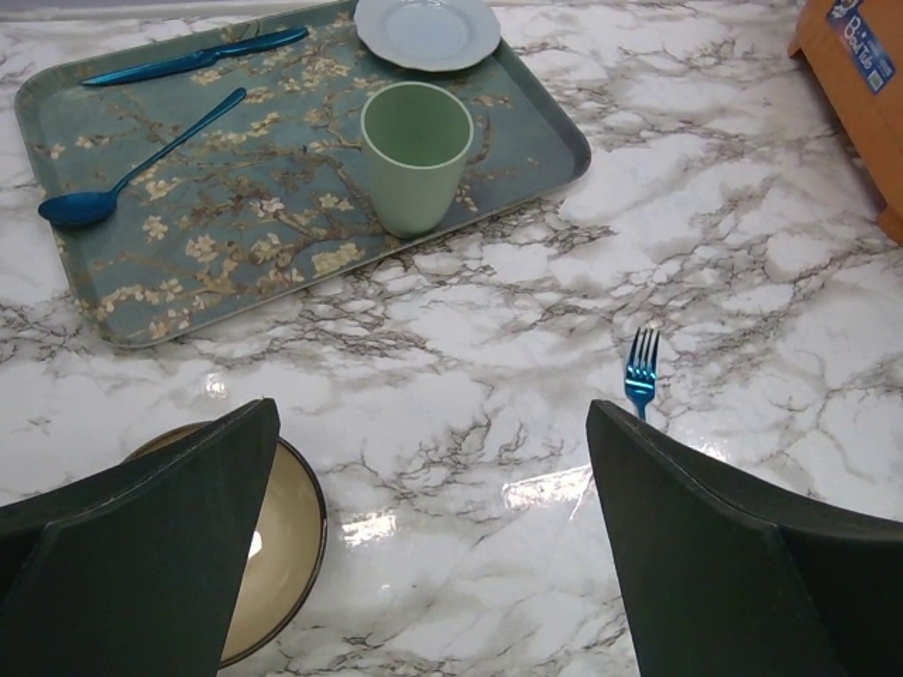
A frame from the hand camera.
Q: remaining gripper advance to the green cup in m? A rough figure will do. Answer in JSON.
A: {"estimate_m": 0.31}
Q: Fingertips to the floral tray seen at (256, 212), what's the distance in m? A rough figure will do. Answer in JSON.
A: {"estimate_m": 0.37}
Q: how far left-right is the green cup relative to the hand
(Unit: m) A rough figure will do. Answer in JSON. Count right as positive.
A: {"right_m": -0.02}
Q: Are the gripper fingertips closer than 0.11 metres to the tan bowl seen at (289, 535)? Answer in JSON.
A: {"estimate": false}
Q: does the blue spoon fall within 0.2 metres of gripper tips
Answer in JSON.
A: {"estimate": false}
